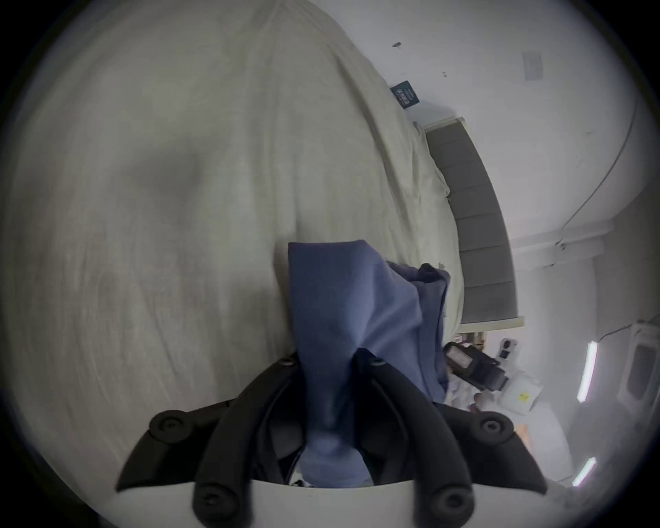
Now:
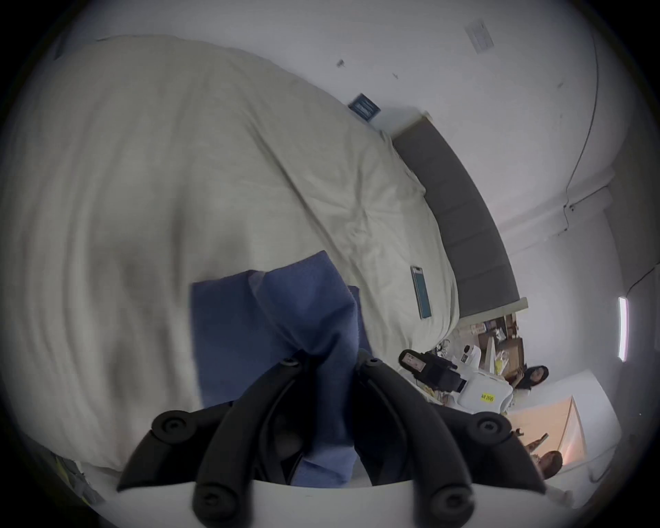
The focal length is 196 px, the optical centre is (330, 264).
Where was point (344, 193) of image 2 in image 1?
[407, 168]
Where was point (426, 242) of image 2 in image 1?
[447, 242]
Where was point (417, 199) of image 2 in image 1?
[443, 198]
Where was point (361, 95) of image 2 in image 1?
[406, 82]
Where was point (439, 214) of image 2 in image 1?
[458, 218]
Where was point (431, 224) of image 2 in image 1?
[451, 226]
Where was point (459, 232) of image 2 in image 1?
[474, 241]
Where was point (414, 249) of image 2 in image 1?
[441, 246]
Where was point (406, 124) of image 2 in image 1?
[440, 124]
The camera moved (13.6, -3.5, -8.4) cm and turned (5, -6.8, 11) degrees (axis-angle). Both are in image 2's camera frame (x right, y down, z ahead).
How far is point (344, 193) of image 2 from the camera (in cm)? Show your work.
Same point in image 1: (407, 168)
Lens distortion: too large to triangulate
Depth ~ 44.8 cm
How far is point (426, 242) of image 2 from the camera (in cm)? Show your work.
Same point in image 1: (447, 242)
Lens distortion: too large to triangulate
Depth ~ 70.7 cm
